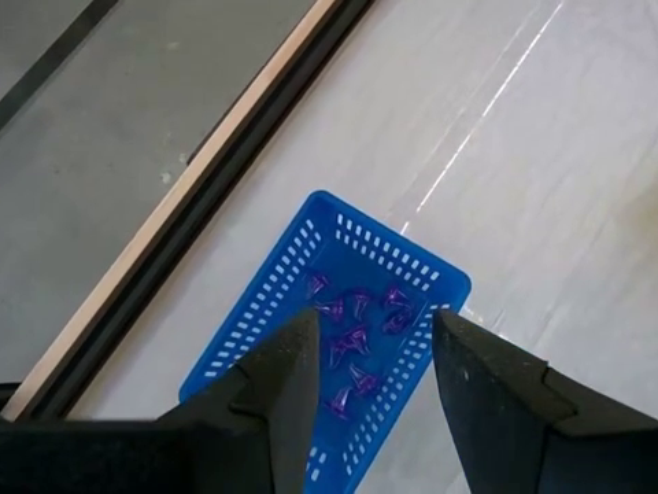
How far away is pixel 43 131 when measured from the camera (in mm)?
1332

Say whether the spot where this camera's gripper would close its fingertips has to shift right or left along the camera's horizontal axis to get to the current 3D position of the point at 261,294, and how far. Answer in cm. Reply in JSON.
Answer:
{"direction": "left", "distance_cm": 5.5}

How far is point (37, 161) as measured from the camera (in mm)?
1310

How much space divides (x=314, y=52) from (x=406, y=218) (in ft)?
0.496

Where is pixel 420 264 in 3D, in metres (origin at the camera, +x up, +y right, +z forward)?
(-0.011, 0.056, 0.274)

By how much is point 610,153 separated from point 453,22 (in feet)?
0.534

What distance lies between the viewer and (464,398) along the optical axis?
85 mm

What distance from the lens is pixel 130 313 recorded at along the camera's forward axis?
32.0cm

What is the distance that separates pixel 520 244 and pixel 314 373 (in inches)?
10.63

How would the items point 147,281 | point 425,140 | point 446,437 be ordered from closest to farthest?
point 446,437 < point 147,281 < point 425,140

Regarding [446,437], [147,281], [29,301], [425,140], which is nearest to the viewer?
[446,437]

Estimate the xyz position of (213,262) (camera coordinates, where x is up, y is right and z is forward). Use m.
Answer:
(-0.012, -0.086, 0.333)

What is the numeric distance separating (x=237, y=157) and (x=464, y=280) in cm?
18.8

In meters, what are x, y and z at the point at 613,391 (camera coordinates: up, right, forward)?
(-0.098, 0.192, 0.293)

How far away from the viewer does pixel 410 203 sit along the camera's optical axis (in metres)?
0.332

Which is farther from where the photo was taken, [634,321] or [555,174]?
[555,174]

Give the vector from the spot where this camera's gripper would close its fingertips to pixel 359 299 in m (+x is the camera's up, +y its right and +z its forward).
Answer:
(-0.017, 0.010, 0.204)

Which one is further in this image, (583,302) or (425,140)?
(425,140)

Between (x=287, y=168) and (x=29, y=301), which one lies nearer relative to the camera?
(x=287, y=168)

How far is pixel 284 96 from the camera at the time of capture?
34.4 centimetres

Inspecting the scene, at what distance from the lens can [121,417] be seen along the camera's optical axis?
312 millimetres

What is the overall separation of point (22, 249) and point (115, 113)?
467 mm

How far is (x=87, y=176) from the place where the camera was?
1.281 m

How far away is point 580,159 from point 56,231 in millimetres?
1322

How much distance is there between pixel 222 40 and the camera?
4.439 feet

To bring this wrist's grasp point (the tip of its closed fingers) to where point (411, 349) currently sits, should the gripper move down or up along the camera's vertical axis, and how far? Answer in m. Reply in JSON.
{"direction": "down", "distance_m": 0.046}

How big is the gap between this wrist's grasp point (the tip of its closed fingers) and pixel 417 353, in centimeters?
17.0
